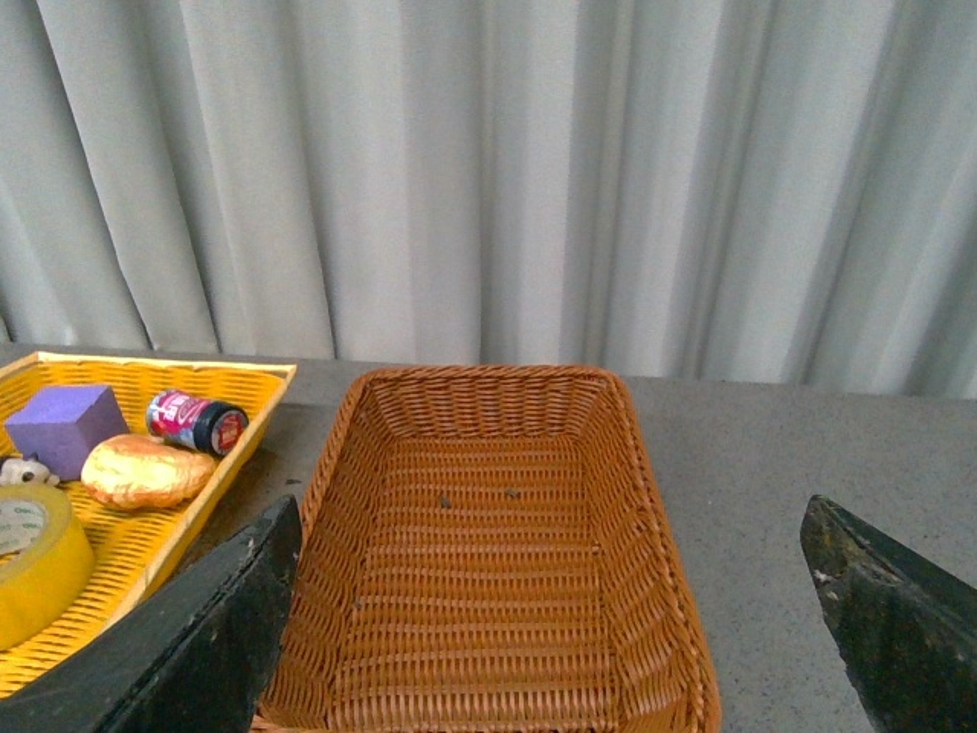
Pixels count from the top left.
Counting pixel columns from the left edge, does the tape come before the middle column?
yes
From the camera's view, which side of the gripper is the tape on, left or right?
left
